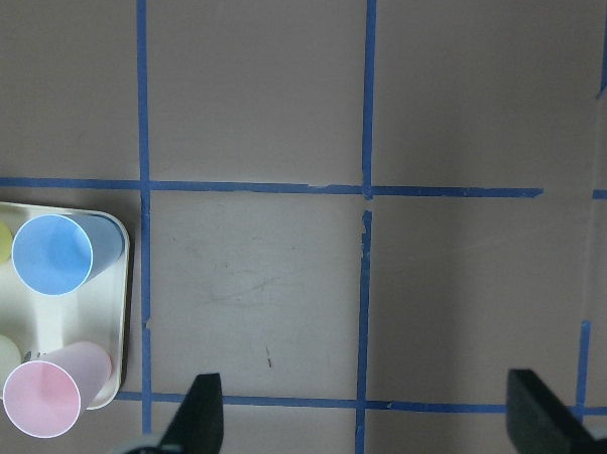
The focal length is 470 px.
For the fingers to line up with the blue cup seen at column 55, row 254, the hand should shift 29.3 centimetres left.
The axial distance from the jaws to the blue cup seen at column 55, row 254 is 31.9 centimetres.
